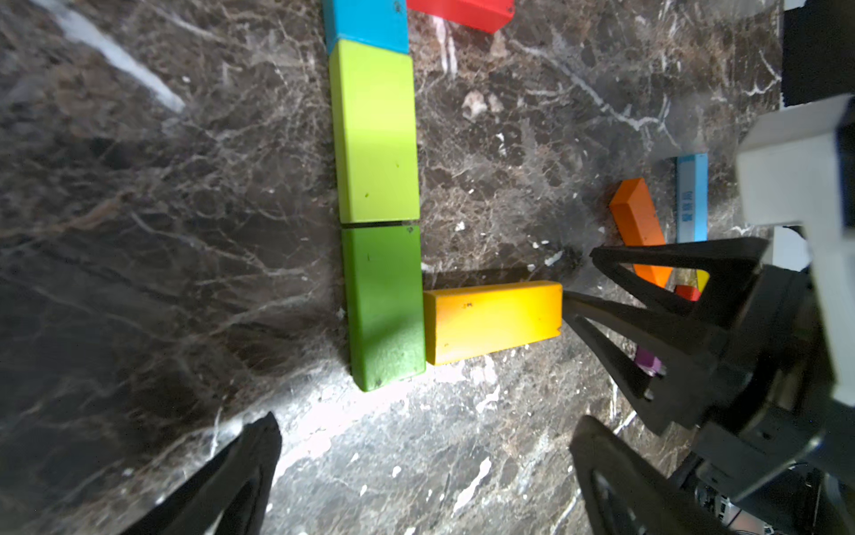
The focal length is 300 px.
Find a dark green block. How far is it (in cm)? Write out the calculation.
Position in the image: (381, 249)
Opposite edges: (380, 227), (389, 382)
Size in the image = √((389 - 380)² + (382 - 227)²) = 155 px
Real size ≈ 5.9 cm
Distance = focal length · real size / size in the image = 300 · 5.9 / 155 = 11.4 cm
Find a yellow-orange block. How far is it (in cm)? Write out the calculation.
Position in the image: (479, 320)
Opposite edges: (491, 285), (497, 350)
Size in the image = √((497 - 491)² + (350 - 285)²) = 65 px
Real size ≈ 3.1 cm
Distance = focal length · real size / size in the image = 300 · 3.1 / 65 = 14.3 cm
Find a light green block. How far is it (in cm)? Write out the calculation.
Position in the image: (369, 71)
Opposite edges: (334, 132), (415, 127)
Size in the image = √((415 - 334)² + (132 - 127)²) = 81 px
Real size ≈ 3.2 cm
Distance = focal length · real size / size in the image = 300 · 3.2 / 81 = 11.9 cm
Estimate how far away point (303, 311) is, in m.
0.12
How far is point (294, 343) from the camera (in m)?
0.12
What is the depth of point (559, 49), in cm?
18.6
